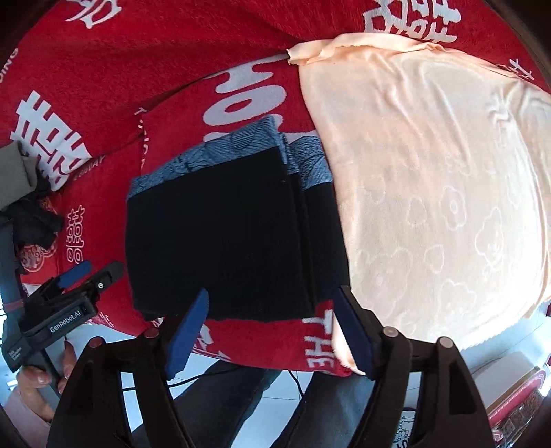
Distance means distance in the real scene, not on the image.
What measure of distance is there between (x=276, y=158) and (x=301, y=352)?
0.238 meters

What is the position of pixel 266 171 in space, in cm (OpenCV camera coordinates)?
(-0.5, -5.4, 19.0)

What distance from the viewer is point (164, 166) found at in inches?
8.99

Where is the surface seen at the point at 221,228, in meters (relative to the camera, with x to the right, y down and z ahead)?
(-0.049, -0.002, 0.201)

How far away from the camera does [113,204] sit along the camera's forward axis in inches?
14.67

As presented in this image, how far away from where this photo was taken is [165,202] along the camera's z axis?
0.739ft

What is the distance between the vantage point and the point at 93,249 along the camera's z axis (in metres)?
0.398

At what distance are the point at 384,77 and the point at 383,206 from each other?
19.7 centimetres

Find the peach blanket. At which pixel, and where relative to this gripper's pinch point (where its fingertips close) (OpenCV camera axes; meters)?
(430, 193), offset (0.188, -0.080, 0.067)

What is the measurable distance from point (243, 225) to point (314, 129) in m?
0.161

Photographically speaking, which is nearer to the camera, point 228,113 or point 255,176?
point 255,176

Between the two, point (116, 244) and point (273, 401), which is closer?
point (116, 244)

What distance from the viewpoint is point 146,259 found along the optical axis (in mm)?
236

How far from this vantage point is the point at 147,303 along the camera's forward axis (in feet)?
0.772

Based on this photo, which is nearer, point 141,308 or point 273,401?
point 141,308

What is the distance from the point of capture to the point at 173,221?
0.723 feet

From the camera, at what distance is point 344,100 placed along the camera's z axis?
0.234 m

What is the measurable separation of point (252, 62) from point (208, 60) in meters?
0.076
